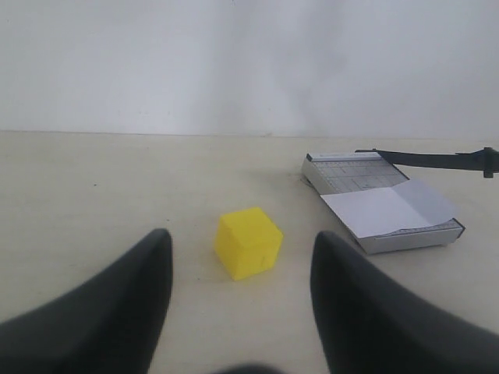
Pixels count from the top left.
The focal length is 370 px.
the yellow cube near (248, 241) forward distance from tips along the gripper's axis: 294mm
side offset from the fingertips to the yellow cube near (248, 241): right: 9mm
